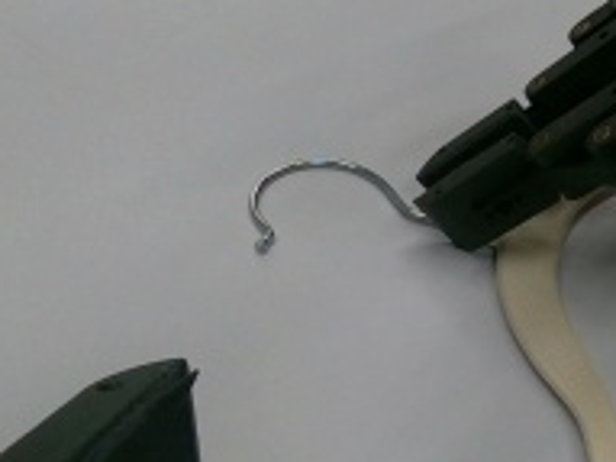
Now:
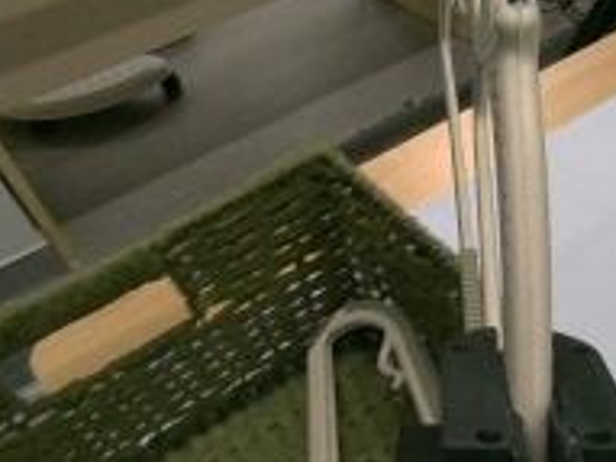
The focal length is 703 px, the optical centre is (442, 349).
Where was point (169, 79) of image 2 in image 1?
out of view
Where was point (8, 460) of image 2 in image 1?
out of view
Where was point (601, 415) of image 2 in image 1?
on the gripper
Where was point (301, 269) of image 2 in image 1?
out of view
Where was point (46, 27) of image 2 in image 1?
out of view
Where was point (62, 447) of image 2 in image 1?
out of view
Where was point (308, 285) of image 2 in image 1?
out of view
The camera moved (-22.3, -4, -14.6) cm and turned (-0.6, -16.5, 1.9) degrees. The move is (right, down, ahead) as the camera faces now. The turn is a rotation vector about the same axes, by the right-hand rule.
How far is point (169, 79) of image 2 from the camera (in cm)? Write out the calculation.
In image 1: out of view, so can't triangulate
Estimated depth ≈ 174.0 cm
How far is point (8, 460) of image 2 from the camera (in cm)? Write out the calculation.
In image 1: out of view, so can't triangulate
Estimated depth ≈ 31.3 cm
